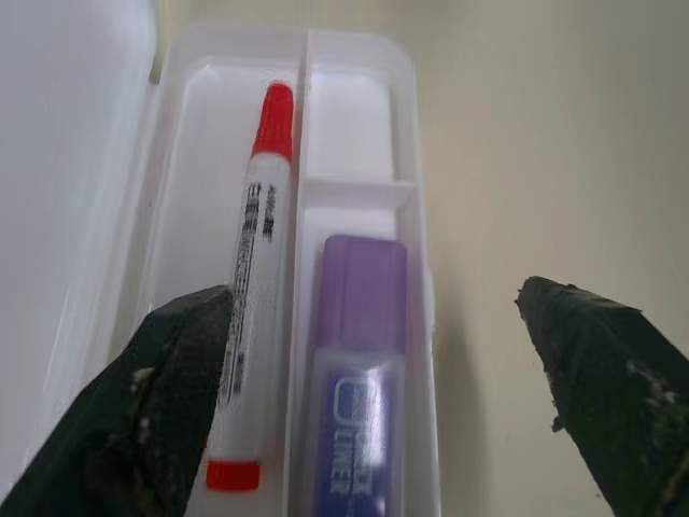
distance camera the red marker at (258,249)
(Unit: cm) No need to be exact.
About 13 cm.
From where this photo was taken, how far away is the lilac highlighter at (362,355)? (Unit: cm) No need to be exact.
About 12 cm.
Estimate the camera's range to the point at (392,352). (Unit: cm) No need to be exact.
About 12 cm.
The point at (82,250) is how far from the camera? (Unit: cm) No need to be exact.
About 12 cm.
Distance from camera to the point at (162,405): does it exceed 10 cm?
No.
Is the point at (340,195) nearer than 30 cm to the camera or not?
Yes.
